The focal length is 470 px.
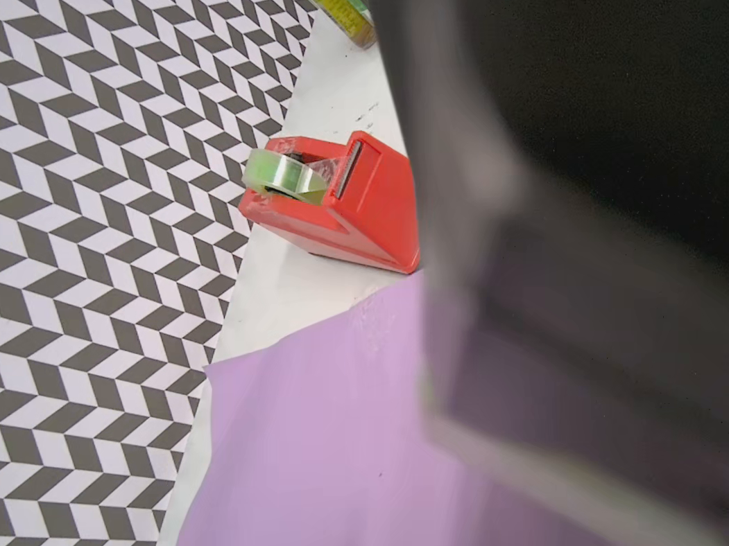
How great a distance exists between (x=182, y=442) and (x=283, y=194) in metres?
0.301

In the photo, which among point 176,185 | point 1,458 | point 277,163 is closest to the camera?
point 277,163

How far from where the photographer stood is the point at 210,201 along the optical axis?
570mm

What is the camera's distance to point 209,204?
0.568 metres

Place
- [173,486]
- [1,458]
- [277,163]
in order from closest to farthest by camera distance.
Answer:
[277,163] → [1,458] → [173,486]

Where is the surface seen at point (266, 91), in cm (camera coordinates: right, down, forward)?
(-11.1, -20.8, 63.3)

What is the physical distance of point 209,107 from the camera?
59.2 centimetres

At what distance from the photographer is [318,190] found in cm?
29.9

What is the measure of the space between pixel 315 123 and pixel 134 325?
10.10 inches

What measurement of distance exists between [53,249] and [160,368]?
0.434ft

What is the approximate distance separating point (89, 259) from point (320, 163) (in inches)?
11.95

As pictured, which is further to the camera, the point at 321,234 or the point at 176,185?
the point at 176,185

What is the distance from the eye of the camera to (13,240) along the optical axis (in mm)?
478

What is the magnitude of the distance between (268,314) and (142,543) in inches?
9.18

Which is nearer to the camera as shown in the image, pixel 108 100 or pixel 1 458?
pixel 1 458

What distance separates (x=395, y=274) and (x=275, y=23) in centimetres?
48.1

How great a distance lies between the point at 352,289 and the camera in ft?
1.126

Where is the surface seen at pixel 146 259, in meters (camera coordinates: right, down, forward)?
(-0.208, -0.010, 0.528)

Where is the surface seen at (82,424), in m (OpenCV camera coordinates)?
(-0.240, 0.128, 0.473)

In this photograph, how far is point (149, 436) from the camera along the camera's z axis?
494 mm

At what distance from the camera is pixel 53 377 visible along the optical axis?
1.542 feet

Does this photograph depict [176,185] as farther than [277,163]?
Yes

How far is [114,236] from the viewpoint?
518 millimetres
